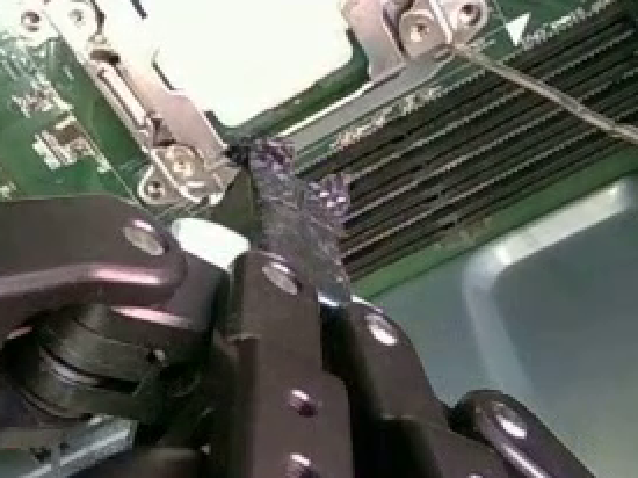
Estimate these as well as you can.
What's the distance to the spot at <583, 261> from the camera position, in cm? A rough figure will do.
It's 25 cm away.
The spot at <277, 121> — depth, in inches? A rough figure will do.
About 10 in.
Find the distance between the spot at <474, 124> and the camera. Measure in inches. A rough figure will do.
Roughly 10 in from the viewpoint.
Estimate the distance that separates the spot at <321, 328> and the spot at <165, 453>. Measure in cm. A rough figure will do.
3 cm or so.
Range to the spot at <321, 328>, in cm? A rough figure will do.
Looks like 12 cm.
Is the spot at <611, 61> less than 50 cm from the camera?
yes
